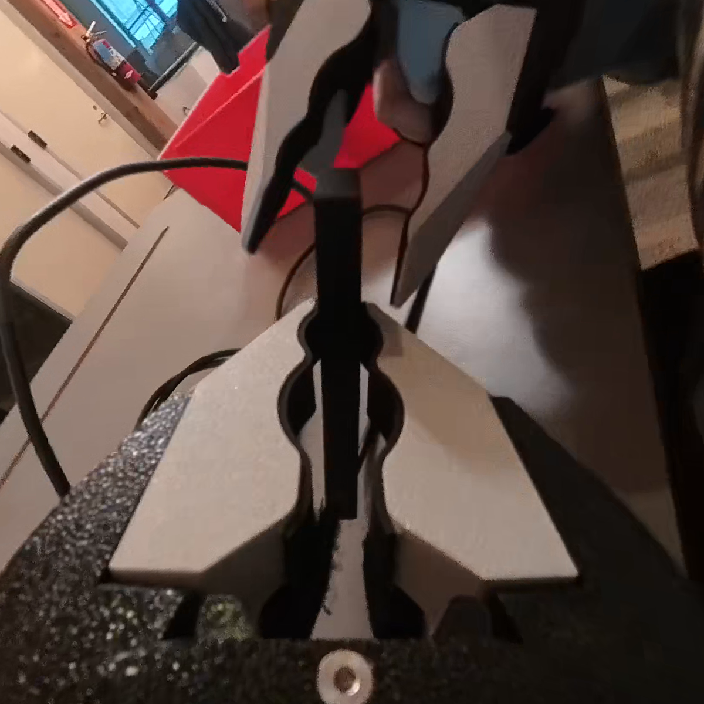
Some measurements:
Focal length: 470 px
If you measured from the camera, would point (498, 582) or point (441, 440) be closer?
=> point (498, 582)
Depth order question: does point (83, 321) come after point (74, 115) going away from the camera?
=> no
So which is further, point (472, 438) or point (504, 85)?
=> point (504, 85)
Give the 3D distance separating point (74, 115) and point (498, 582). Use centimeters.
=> 559.2 centimetres
